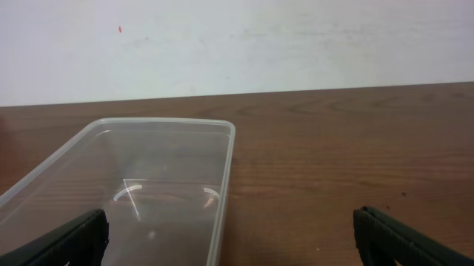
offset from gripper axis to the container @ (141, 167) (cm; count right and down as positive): (-15.2, 13.9)
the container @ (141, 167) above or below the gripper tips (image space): above
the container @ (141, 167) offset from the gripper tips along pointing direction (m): 0.241
